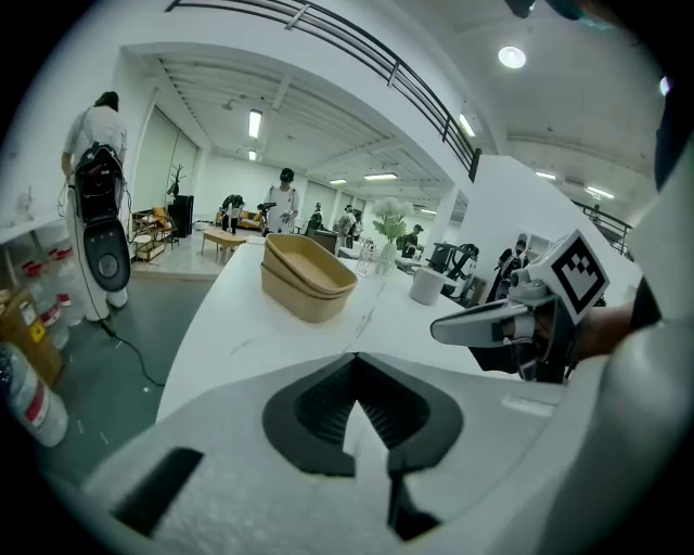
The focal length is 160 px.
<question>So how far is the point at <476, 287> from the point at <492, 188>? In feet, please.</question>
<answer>7.6 ft</answer>
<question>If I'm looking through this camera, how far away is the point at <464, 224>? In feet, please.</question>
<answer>11.0 ft</answer>
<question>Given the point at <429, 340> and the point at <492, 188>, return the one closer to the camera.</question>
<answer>The point at <429, 340></answer>
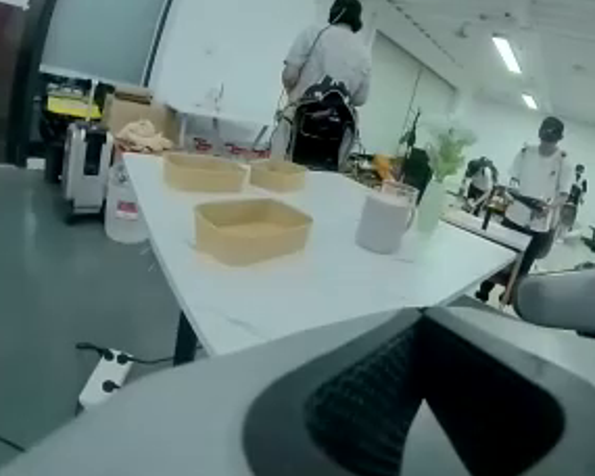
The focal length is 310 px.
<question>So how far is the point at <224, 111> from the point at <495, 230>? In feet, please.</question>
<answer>7.9 ft</answer>
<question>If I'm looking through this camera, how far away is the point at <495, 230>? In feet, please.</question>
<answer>6.1 ft</answer>
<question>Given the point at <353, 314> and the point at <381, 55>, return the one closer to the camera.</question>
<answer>The point at <353, 314></answer>
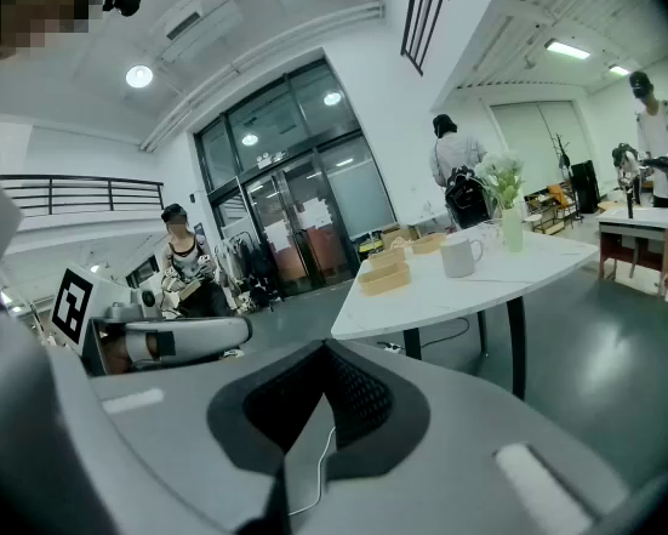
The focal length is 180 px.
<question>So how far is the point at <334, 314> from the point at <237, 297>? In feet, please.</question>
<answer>7.5 ft</answer>
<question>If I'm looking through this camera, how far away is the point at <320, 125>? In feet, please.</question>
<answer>9.5 ft</answer>
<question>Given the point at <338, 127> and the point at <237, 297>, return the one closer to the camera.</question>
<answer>The point at <338, 127></answer>
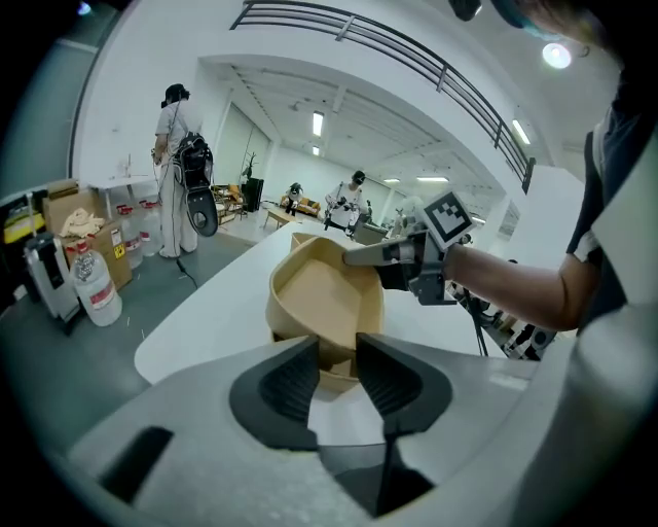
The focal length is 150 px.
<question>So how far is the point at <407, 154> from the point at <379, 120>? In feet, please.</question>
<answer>3.9 ft</answer>
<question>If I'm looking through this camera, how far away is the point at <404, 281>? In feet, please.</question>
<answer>0.8 ft</answer>
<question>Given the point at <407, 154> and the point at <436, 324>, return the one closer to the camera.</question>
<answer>The point at <436, 324></answer>
